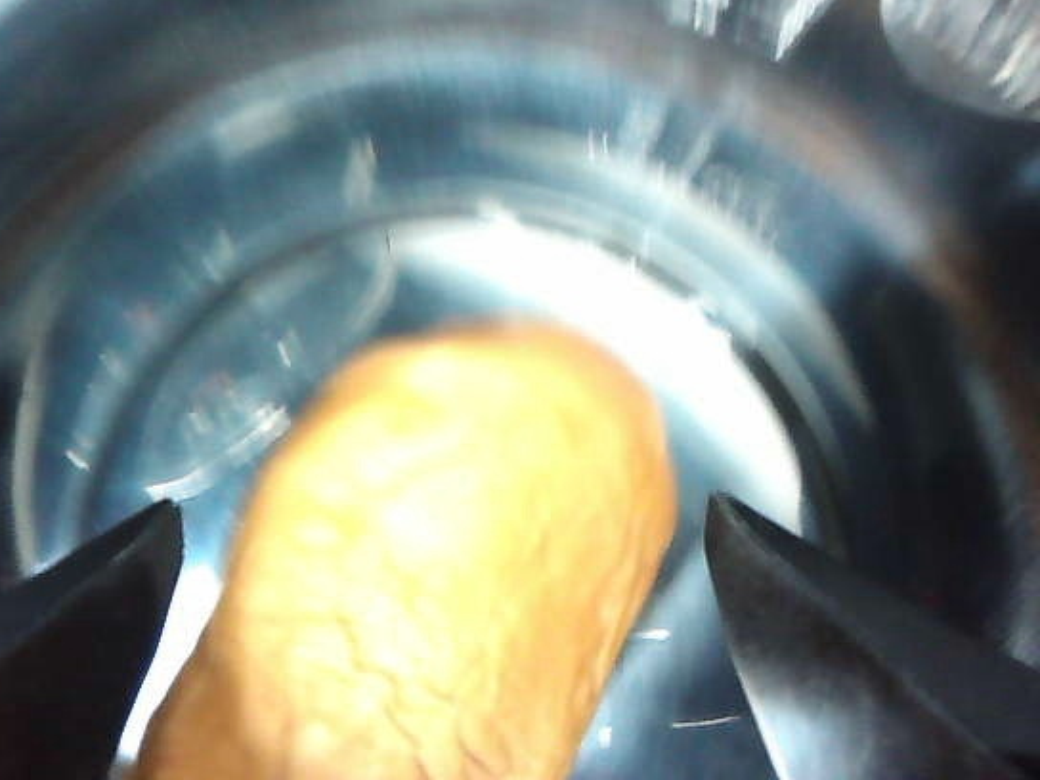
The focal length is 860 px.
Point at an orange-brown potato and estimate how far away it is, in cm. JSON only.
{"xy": [448, 572], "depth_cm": 8.7}
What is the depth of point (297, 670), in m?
0.087
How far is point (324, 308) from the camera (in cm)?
16.7
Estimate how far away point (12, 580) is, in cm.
15.6
